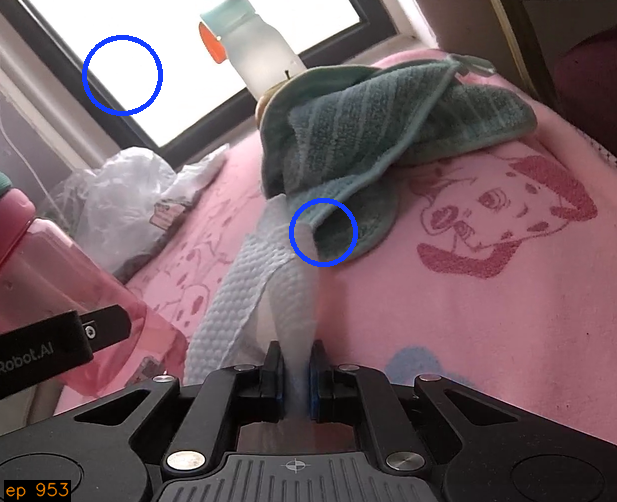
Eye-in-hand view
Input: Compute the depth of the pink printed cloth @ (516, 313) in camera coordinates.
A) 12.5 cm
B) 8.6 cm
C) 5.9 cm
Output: A
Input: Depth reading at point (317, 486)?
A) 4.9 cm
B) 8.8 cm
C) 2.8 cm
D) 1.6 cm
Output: A
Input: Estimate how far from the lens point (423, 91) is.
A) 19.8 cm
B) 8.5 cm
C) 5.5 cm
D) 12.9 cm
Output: A
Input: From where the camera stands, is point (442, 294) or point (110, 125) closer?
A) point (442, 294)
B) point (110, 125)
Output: A
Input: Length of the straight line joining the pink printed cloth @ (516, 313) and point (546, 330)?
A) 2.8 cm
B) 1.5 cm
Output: B
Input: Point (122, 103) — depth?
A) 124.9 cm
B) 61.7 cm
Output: B
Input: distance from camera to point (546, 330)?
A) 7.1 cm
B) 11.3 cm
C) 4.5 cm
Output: B
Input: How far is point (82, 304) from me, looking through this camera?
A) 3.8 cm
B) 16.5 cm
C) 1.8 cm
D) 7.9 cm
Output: B
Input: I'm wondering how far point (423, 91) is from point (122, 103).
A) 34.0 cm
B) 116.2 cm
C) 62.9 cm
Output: C
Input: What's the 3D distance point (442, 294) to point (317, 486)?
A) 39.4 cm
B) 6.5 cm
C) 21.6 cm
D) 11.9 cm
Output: D
